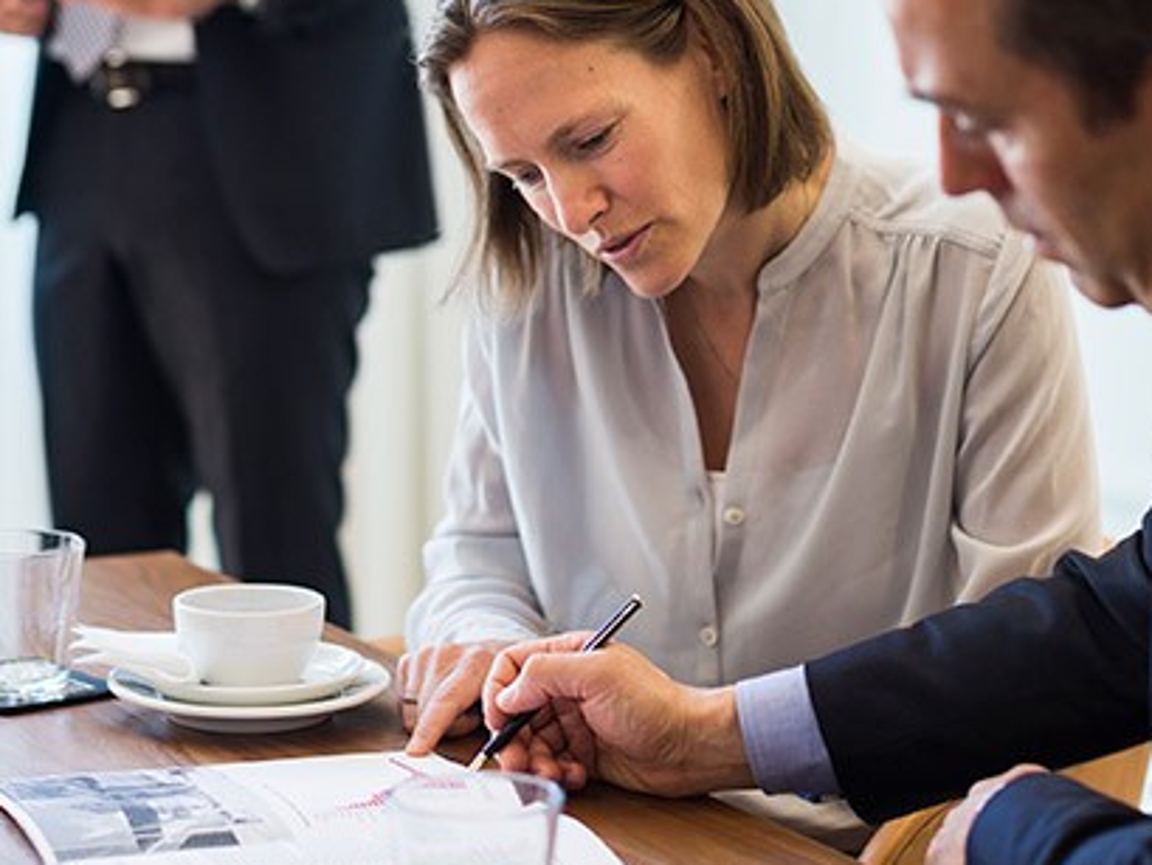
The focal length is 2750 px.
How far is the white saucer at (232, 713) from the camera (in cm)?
174.5
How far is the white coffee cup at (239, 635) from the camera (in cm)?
178.3
